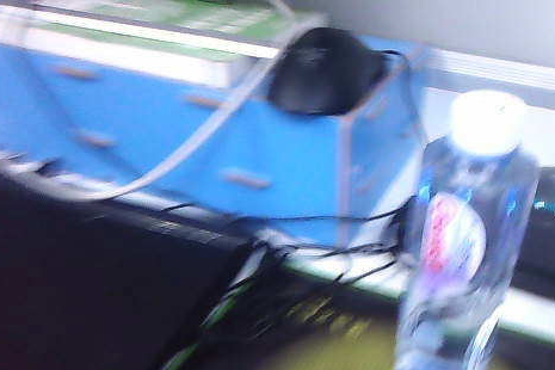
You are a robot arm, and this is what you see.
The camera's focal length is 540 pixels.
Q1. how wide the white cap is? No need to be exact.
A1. 33 mm

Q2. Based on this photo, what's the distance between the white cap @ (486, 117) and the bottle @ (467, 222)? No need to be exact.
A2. 48 mm

